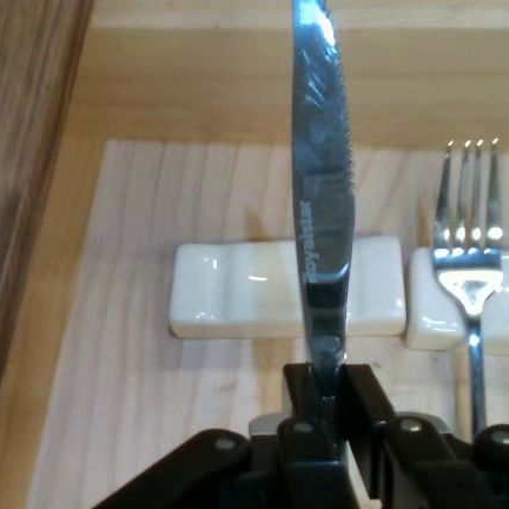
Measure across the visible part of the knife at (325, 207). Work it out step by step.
Actual size ≈ 1.3 cm
Opposite edges: (293, 207), (354, 207)
Size in pixels = 354 - 293 = 61 px
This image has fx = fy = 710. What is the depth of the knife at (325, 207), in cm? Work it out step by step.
Depth = focal length × actual size / size in pixels = 710 × 1.3 / 61 = 15.1 cm
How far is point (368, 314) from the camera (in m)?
0.307
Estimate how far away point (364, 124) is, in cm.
33.8
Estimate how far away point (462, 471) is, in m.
0.112
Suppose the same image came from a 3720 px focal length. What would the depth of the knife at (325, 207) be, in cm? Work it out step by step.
Depth = focal length × actual size / size in pixels = 3720 × 1.3 / 61 = 79.3 cm
